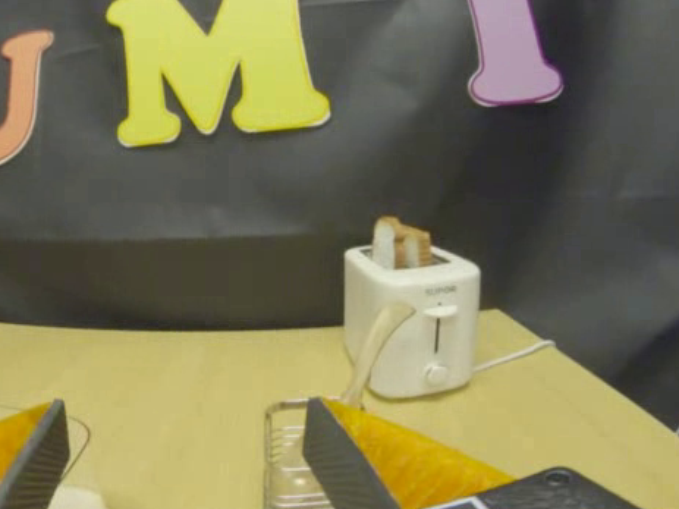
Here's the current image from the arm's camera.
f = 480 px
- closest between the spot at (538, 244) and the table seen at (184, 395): The table seen at (184, 395).
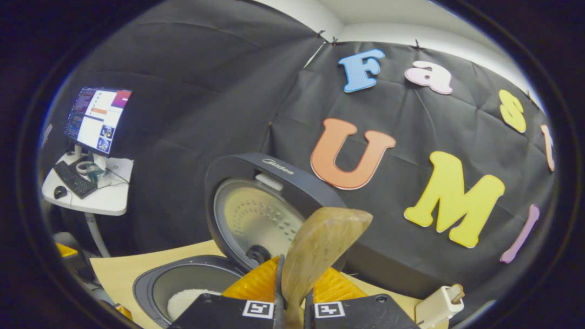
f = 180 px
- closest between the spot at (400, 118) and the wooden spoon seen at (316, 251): The wooden spoon seen at (316, 251).
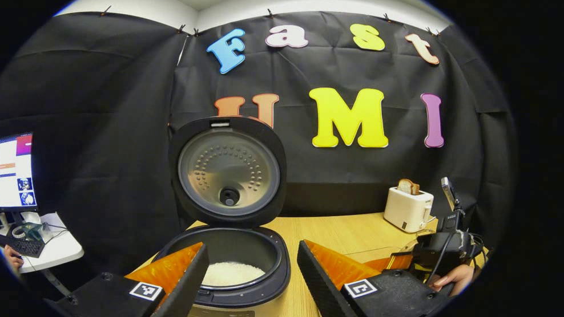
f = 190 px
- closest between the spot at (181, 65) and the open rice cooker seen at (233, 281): The open rice cooker seen at (233, 281).
